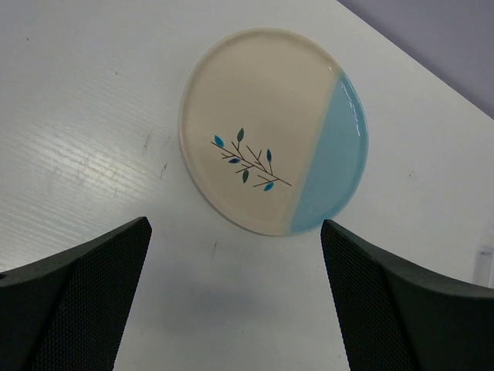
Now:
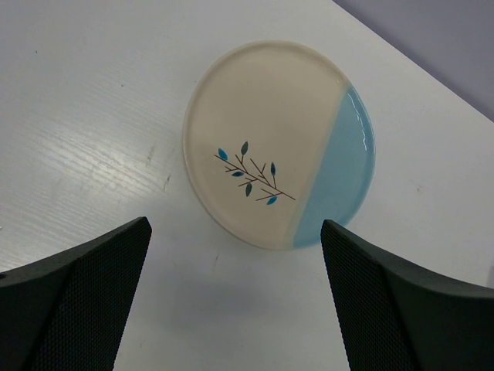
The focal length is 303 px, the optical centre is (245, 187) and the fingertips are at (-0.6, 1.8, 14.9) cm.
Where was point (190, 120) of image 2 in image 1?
[185, 108]
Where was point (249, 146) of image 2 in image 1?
[245, 133]
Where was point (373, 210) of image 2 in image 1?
[366, 196]
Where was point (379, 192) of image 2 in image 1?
[372, 178]
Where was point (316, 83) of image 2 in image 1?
[308, 70]
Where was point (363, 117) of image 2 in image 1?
[355, 103]
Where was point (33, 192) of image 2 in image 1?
[28, 181]
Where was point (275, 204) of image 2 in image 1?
[272, 190]
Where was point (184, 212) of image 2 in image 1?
[181, 200]
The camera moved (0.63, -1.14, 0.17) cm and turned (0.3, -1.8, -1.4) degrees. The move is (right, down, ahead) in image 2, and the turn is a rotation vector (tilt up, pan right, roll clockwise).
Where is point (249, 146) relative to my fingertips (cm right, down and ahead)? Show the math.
Match in image 1: (245, 133)
Lens distortion: small
With the camera's turn undone = (245, 133) rotated by (-0.3, 1.8, 1.4) degrees = (256, 135)
Parallax in y = 135 − 146 = -11 px
Pixels from centre = 135 − 187 = -52 px
Depth = (focal length × move down − pixels from centre × move ahead) ÷ parallax = (303 × (-1.14) − (-52) × 0.17) ÷ (-11) = (-345.42 − (-8.84)) ÷ (-11) = -336.58 ÷ (-11) = 30.6 cm
Right of the camera = (x − centre x) × depth ÷ focal length = (249 − 245) × 30.6 ÷ 303 = 0.4 cm
Down from the camera = (y − centre y) × depth ÷ focal length = (146 − 187) × 30.6 ÷ 303 = -4.1 cm
Offset = (right, down, depth) − fingertips = (0.4, -4.1, 30.6) − (-0.6, 1.8, 14.9) = (1.0, -5.9, 15.7) cm
Is that point where the fingertips would close? no
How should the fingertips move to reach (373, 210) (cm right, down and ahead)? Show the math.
Match in image 1: (366, 196)
Lens distortion: small
With the camera's turn undone = (366, 196) rotated by (-0.3, 1.8, 1.4) degrees = (377, 201)
Parallax in y = 201 − 210 = -9 px, too small to triangulate
Estimated depth ≈ 34.1 cm
Right of the camera = (x − centre x) × depth ÷ focal length = (373 − 245) × 34.1 ÷ 303 = 14.4 cm
Down from the camera = (y − centre y) × depth ÷ focal length = (210 − 187) × 34.1 ÷ 303 = 2.6 cm
Offset = (right, down, depth) − fingertips = (14.4, 2.6, 34.1) − (-0.6, 1.8, 14.9) = (15.0, 0.8, 19.2) cm
Is that point where the fingertips would close? no
